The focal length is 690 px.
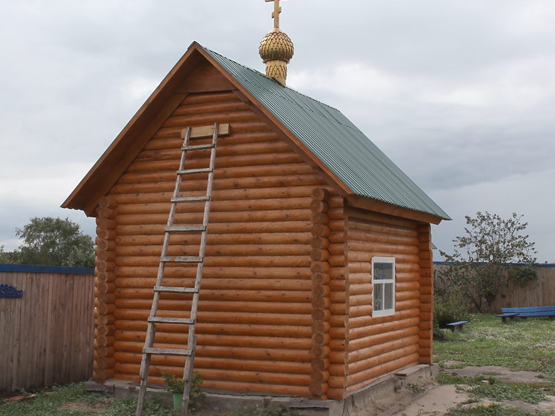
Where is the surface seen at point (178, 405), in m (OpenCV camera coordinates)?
(-1.54, 3.06, 10.69)

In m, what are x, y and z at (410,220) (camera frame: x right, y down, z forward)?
(2.86, 0.27, 15.10)

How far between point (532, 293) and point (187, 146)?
24.6 metres

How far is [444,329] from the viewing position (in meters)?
24.0

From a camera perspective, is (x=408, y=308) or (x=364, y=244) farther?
(x=408, y=308)

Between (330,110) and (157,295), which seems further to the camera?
(330,110)

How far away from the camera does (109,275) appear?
12503 millimetres

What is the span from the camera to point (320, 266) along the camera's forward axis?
10760mm

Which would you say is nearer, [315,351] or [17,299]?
[315,351]

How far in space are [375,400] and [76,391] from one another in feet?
17.3

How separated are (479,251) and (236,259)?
2409 cm

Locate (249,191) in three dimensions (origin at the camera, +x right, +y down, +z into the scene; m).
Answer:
(-0.47, -0.28, 11.62)

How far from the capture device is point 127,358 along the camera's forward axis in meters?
12.4

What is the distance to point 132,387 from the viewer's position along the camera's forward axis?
11.6 meters

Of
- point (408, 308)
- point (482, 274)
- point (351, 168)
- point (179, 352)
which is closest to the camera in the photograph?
point (179, 352)

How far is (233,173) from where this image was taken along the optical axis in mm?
11782

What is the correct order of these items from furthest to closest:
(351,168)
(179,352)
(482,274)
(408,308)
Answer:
(482,274)
(408,308)
(351,168)
(179,352)

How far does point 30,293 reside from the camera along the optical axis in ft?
42.9

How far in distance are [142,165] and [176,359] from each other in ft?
11.7

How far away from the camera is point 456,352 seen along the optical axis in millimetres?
19859

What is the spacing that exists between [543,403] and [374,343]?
124 inches

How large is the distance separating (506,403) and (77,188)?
8.61 metres

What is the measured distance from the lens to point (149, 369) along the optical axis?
11.4 meters
